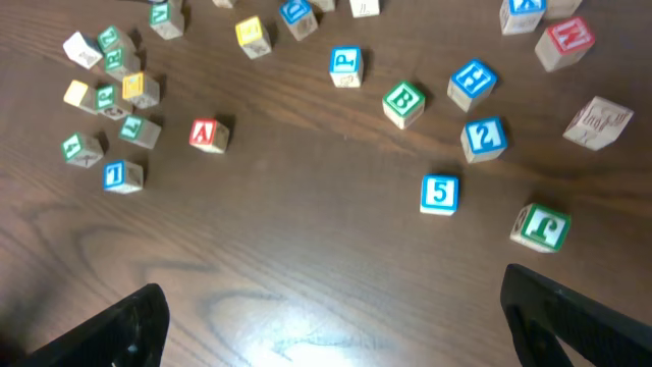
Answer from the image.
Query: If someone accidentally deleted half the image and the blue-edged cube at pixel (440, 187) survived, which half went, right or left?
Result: left
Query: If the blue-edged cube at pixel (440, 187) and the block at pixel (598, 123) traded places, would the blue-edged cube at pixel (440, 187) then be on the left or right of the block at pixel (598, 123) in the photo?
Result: right
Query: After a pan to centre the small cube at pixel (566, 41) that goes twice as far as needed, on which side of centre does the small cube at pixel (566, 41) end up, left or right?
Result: left
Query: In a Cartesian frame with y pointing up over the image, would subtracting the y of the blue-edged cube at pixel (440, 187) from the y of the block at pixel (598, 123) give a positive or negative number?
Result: positive
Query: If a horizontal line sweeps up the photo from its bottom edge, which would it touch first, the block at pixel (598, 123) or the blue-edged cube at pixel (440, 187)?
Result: the blue-edged cube
